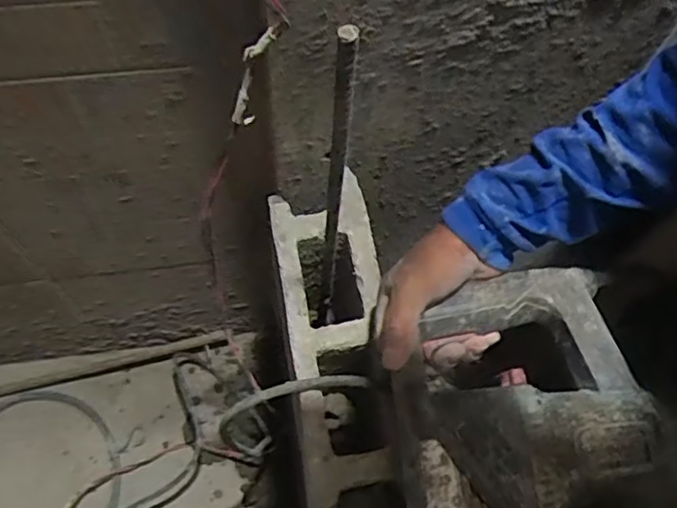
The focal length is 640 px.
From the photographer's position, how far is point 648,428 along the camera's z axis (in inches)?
17.26

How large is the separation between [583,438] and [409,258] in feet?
0.556

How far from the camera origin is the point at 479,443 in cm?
43.3

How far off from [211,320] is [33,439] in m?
0.386

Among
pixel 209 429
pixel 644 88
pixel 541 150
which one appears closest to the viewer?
pixel 644 88

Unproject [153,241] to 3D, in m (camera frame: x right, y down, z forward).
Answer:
(-0.242, -0.017, 0.836)

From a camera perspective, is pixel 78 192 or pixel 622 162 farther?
pixel 78 192

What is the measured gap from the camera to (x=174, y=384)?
1.193 metres

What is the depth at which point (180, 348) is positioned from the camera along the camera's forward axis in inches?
46.64

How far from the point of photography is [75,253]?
838 mm

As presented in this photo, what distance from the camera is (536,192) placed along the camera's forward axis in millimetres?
440

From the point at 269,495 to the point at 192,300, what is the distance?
36.5cm

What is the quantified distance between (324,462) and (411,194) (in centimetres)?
33.8

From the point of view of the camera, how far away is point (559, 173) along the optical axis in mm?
425

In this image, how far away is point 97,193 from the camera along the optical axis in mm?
702

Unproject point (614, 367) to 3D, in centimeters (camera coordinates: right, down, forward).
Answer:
(20.2, 8.3, 46.9)

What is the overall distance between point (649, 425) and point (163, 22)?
0.470m

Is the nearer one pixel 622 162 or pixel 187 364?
pixel 622 162

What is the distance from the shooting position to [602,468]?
426mm

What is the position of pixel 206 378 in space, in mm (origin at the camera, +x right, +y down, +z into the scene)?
(-248, 234, 1202)

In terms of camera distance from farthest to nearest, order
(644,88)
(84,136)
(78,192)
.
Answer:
(78,192) → (84,136) → (644,88)

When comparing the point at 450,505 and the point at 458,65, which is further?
the point at 458,65

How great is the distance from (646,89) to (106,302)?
832mm
